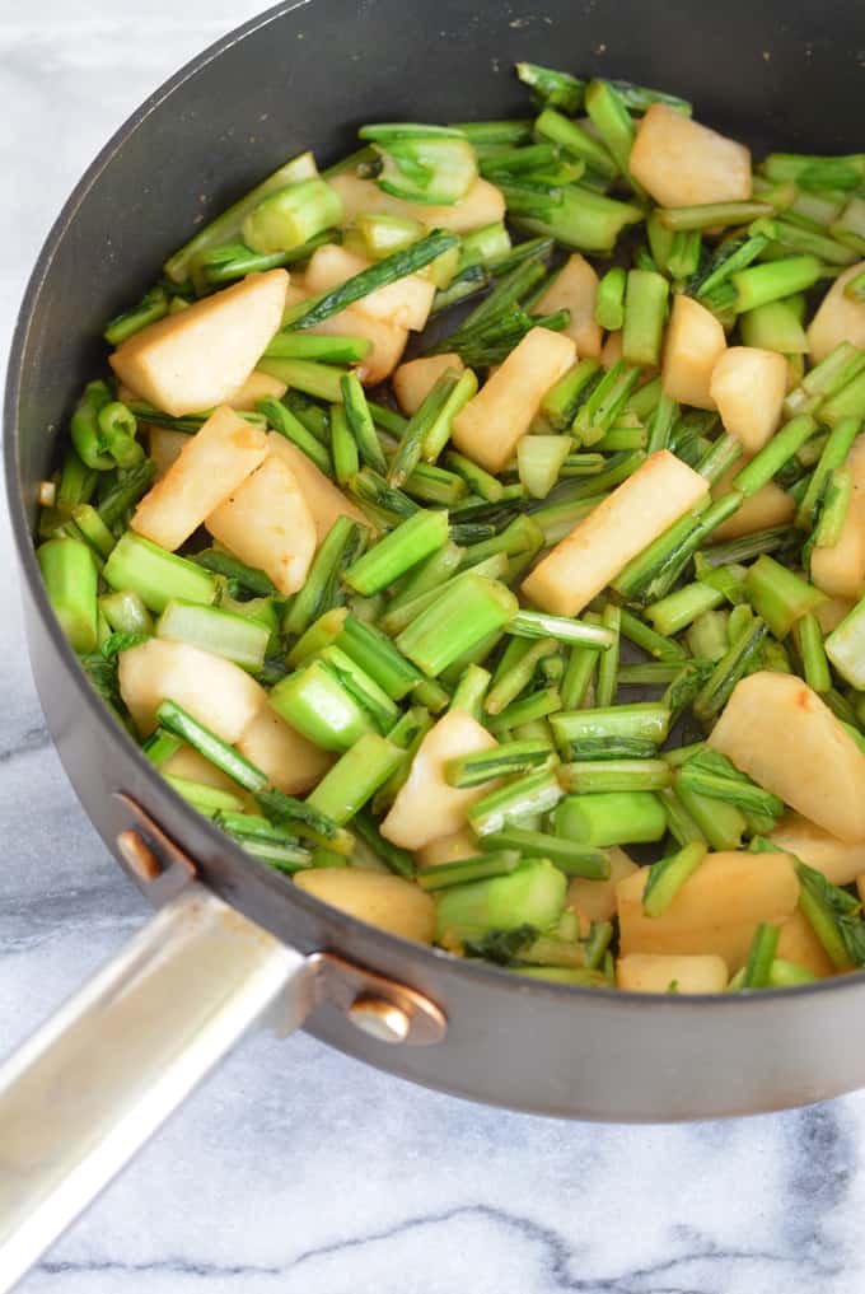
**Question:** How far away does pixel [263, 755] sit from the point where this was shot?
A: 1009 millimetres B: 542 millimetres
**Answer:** B: 542 millimetres

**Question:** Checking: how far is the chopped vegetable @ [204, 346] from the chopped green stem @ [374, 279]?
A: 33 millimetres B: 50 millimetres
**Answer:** B: 50 millimetres

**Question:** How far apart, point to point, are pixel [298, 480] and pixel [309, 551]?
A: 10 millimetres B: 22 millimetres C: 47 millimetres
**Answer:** B: 22 millimetres

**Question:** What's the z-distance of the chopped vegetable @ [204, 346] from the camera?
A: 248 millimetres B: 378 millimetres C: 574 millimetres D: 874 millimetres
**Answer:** C: 574 millimetres

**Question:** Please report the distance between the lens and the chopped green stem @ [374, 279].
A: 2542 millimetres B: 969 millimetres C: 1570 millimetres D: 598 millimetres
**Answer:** D: 598 millimetres

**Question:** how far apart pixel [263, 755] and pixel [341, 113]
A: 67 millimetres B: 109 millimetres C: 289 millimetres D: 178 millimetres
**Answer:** D: 178 millimetres

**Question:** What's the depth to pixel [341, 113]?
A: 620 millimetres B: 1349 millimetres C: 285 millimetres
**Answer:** A: 620 millimetres

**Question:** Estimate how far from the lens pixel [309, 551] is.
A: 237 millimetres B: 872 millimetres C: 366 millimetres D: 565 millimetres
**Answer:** D: 565 millimetres

